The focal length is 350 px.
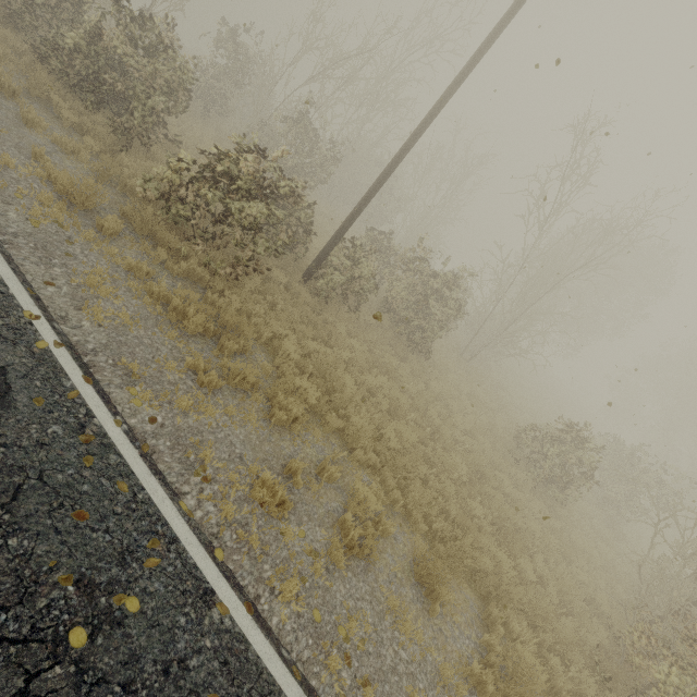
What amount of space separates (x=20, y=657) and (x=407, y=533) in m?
5.51

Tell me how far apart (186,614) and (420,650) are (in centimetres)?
352

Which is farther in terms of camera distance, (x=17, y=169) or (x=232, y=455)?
(x=17, y=169)

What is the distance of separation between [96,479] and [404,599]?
15.4 ft

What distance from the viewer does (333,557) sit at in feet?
16.6

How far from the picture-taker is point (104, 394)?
4484 millimetres

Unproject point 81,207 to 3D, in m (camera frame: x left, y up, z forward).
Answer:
(5.30, 2.79, 6.90)

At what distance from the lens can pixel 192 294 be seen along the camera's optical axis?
653cm

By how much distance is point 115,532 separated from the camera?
3.47 metres

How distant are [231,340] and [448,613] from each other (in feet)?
20.0

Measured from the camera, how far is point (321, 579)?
15.5 ft

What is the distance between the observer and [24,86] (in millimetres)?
8898

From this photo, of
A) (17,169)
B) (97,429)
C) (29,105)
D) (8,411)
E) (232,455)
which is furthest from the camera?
(29,105)

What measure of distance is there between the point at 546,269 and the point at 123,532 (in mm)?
19874

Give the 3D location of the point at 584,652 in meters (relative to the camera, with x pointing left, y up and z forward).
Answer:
(-5.00, -6.45, 7.39)

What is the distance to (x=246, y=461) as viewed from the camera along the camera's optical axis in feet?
17.4

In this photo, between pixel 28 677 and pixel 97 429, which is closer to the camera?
pixel 28 677

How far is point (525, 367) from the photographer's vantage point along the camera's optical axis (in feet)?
106

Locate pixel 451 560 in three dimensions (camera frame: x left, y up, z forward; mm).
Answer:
(-1955, -4024, 6621)

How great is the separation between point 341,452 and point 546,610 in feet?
17.3

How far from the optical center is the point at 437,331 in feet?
42.3

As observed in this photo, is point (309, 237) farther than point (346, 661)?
Yes

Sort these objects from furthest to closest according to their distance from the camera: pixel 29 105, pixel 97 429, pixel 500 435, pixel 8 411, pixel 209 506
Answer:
pixel 500 435, pixel 29 105, pixel 209 506, pixel 97 429, pixel 8 411
